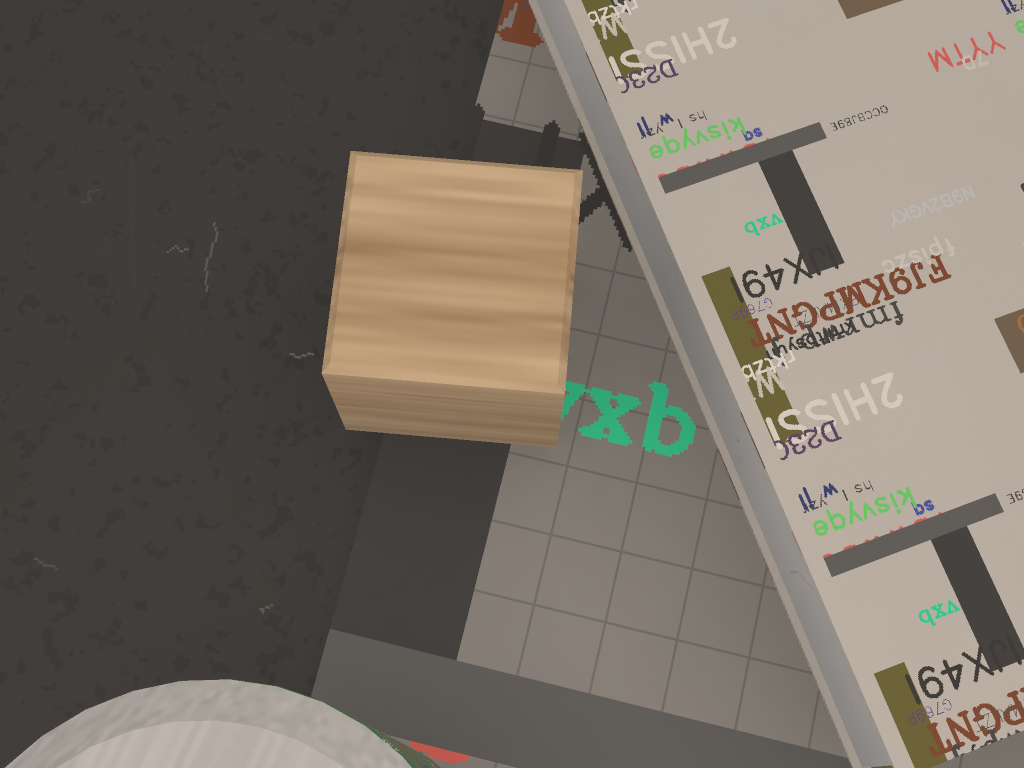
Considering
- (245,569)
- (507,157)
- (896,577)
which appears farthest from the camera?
(507,157)

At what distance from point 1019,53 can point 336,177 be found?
0.444 ft

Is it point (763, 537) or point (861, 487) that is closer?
point (861, 487)

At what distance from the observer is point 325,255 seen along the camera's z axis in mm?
288

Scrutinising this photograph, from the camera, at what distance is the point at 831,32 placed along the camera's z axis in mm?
270

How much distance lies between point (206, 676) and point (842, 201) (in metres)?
0.146

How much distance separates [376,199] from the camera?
0.246m

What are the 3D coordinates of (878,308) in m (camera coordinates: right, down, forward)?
(0.065, -0.013, 0.255)

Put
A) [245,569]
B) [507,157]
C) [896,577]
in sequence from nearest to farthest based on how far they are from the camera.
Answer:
1. [896,577]
2. [245,569]
3. [507,157]

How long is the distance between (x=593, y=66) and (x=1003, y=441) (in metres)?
0.101

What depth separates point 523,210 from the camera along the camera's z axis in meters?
0.246

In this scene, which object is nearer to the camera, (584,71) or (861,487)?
(861,487)

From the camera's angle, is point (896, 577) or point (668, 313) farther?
point (668, 313)

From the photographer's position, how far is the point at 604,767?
0.260m

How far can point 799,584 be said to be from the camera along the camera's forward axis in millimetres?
257

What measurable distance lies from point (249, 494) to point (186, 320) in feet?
0.125

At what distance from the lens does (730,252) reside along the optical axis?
257mm

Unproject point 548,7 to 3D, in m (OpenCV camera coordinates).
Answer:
(0.008, -0.077, 0.294)

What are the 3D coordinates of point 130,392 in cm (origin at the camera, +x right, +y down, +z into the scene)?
(-7.5, 0.2, 28.0)

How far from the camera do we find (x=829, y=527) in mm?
243

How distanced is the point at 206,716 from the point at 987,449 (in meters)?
0.161

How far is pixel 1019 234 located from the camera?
0.259 metres

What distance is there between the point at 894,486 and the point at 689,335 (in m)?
0.050
